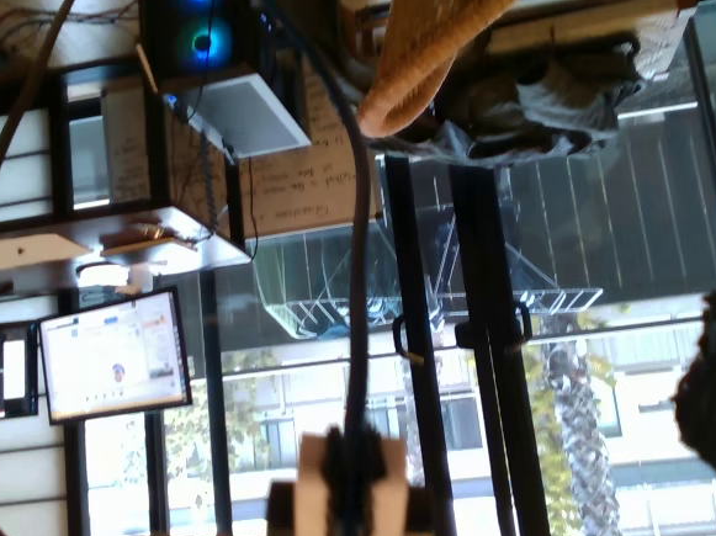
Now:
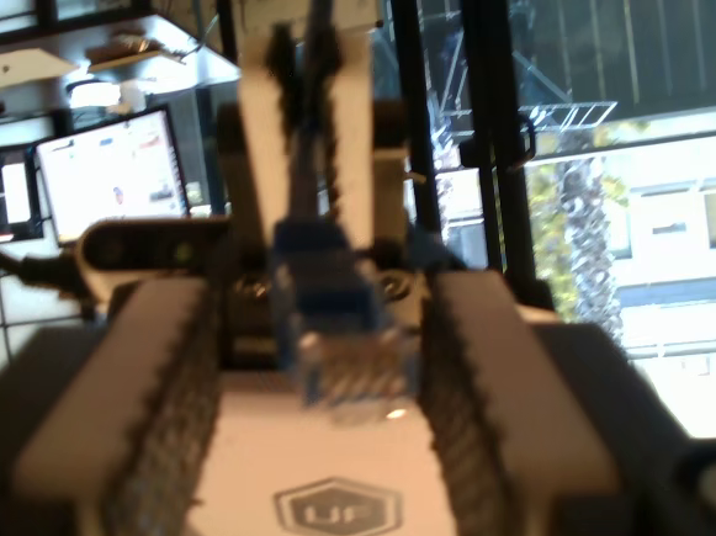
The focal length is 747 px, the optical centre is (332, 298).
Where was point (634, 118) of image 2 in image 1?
[617, 303]
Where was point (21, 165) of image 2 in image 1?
[22, 342]
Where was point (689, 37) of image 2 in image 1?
[665, 229]
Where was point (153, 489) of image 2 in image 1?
on the gripper
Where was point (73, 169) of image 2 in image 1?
[75, 347]
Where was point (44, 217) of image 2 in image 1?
[40, 393]
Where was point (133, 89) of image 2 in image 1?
[143, 271]
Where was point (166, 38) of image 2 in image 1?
[181, 227]
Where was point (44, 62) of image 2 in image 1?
[59, 245]
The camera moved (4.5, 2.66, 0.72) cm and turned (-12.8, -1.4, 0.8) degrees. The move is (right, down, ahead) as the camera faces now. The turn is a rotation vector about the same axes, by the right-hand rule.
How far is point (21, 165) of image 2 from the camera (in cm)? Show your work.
Match in image 1: (22, 342)
Lens distortion: small
Corrected for the turn = (22, 342) rotated by (12.8, 1.4, -0.8) degrees = (39, 179)
Parallax in x = 39 - 21 = 18 px
Pixels from centre = 39 - 332 = -293 px
Depth = (focal length × move right - pixels from centre × move ahead) / parallax = (747 × 4.5 - (-293) × 0.72) / 18 = (3361.5 - (-210.96)) / 18 = 3572.46 / 18 = 198.5 cm
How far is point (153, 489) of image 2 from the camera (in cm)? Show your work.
Match in image 1: it moves with the camera, so can't triangulate
Depth by eye ≈ 7.8 cm
